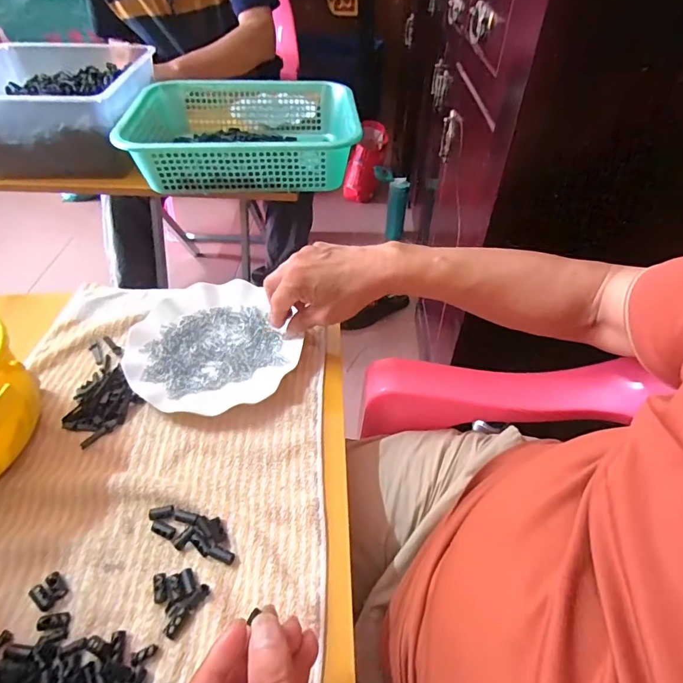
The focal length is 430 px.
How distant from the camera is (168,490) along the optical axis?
37.3cm

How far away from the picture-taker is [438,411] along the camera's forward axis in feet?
1.55

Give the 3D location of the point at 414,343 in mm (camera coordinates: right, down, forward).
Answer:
(191, 4, 1105)

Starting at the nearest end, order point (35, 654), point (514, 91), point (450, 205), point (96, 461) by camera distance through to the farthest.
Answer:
1. point (35, 654)
2. point (96, 461)
3. point (514, 91)
4. point (450, 205)

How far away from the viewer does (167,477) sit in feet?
1.28

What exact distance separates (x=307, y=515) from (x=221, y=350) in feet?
0.67

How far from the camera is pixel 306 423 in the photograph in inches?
16.73

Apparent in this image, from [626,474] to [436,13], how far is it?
4.215 feet

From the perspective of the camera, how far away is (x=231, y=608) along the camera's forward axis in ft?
1.07

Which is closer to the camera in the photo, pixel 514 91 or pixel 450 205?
pixel 514 91

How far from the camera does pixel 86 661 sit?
11.88 inches

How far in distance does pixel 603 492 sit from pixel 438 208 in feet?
4.44

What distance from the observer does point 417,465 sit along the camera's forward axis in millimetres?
435

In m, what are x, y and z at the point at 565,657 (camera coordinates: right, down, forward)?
(0.111, 0.156, 0.215)

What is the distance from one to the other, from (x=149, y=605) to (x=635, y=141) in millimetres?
718

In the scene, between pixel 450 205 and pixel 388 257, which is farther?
pixel 450 205

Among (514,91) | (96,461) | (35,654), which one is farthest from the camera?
(514,91)

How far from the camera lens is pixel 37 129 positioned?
704mm

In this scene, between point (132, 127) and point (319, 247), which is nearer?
point (319, 247)

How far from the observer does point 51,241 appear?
4.984ft

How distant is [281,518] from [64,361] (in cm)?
30.3

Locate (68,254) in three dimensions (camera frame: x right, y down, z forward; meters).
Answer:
(-0.983, -0.317, 1.562)

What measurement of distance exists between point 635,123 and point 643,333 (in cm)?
35.4
